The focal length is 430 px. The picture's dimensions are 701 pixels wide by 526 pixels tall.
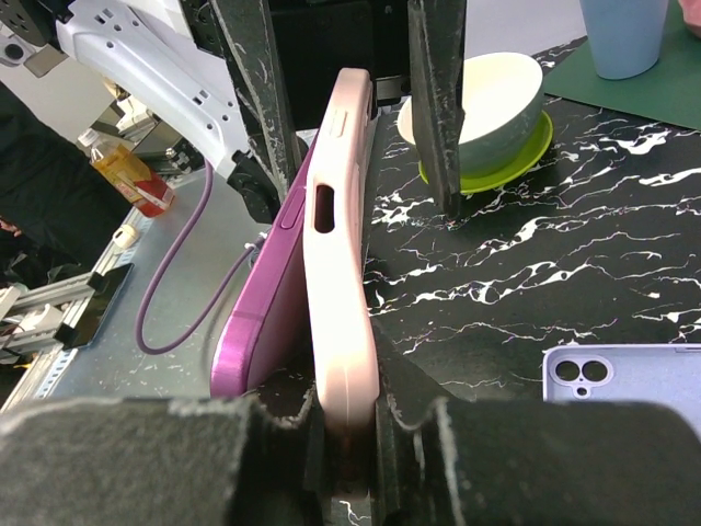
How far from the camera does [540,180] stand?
1.444 ft

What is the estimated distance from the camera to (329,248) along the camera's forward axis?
0.325 feet

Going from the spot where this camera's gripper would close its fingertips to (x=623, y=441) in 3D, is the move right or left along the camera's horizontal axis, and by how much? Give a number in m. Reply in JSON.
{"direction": "right", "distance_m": 0.022}

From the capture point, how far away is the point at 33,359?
747 millimetres

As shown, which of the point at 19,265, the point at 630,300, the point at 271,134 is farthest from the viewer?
the point at 19,265

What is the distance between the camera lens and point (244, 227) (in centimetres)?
65.4

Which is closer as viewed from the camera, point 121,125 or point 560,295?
point 560,295

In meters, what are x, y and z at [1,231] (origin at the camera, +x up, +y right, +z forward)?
(0.129, -1.271, 1.526)

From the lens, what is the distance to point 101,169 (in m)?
0.752

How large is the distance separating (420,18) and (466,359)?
11.02 inches

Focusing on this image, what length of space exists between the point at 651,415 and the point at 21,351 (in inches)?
37.36

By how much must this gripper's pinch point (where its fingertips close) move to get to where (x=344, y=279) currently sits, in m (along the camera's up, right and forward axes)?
(0.017, 0.000, -0.057)

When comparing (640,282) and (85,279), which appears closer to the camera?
(640,282)

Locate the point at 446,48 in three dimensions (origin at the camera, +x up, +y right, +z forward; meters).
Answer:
(0.070, 0.029, 0.137)

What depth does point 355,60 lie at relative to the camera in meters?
0.181

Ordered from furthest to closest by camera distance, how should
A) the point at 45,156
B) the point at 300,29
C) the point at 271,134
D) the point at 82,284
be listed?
the point at 45,156, the point at 82,284, the point at 300,29, the point at 271,134

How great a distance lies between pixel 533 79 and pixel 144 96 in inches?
15.16

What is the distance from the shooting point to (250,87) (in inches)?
5.60

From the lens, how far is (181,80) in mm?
411

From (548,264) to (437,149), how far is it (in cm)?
28.0

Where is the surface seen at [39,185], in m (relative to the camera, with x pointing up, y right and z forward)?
(0.251, -0.964, 1.299)

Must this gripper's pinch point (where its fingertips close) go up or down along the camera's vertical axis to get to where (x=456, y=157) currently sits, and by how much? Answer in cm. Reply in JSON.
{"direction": "up", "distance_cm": 5.5}

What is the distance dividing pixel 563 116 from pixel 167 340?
0.563m

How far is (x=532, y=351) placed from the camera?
0.336 m

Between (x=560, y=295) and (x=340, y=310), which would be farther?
(x=560, y=295)

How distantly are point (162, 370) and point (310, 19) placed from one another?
1.589ft

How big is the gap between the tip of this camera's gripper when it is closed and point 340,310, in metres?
0.063
